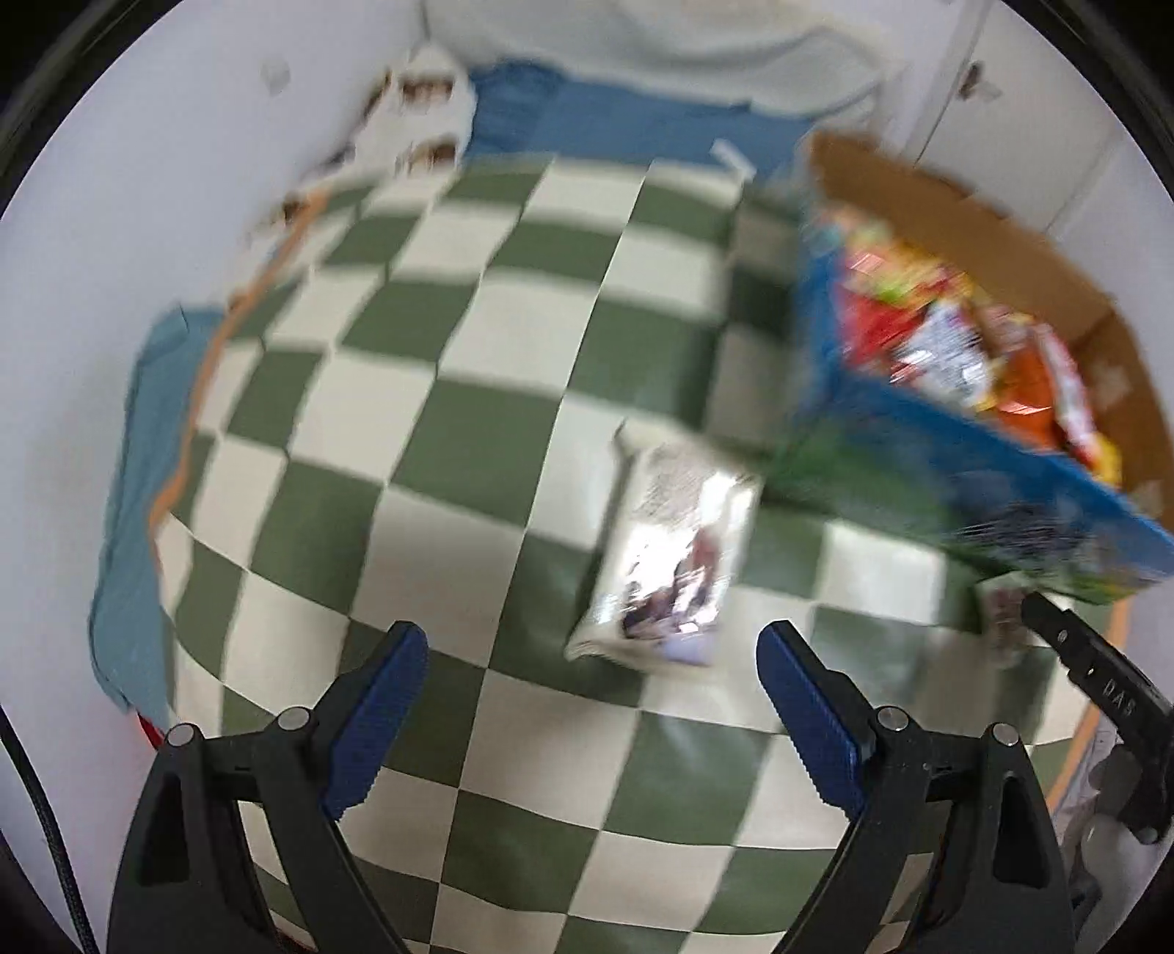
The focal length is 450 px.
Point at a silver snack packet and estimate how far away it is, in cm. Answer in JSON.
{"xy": [672, 566], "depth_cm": 20.9}
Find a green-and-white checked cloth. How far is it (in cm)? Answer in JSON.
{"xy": [456, 412], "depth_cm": 24.0}
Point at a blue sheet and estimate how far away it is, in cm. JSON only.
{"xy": [624, 118], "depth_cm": 89.9}
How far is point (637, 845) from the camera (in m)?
0.19
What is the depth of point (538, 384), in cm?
24.2
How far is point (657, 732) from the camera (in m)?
0.20
